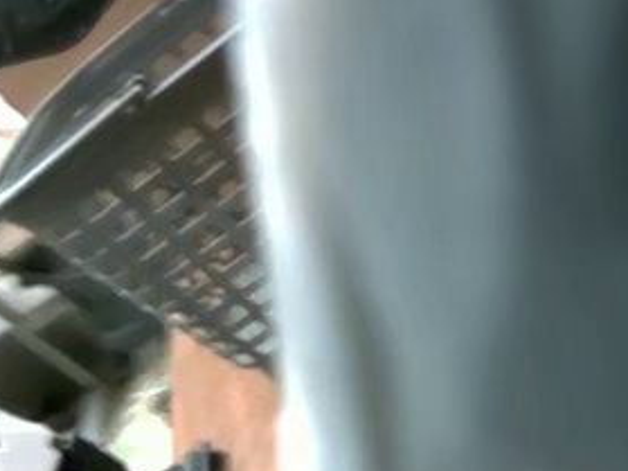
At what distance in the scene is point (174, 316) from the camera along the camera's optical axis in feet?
1.928

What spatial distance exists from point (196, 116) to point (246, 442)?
289mm

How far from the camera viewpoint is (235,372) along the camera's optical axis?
2.360 feet

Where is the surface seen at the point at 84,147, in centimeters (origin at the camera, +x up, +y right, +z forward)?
(5.6, -14.6, 49.8)

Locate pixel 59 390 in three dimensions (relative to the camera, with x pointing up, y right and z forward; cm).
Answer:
(-55.5, -89.1, 271.5)

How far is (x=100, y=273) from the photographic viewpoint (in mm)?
559

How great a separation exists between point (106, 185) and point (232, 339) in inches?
6.54

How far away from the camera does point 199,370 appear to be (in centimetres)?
76.8

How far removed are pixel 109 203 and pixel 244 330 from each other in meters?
0.150

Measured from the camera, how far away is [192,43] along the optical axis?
24.62 inches

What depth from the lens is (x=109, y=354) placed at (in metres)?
2.799

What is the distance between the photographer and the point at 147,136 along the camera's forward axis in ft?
1.628

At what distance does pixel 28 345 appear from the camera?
8.760ft

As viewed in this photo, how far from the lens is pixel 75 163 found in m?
0.504

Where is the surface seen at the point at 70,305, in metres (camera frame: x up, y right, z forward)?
(-0.251, -0.850, 2.720)
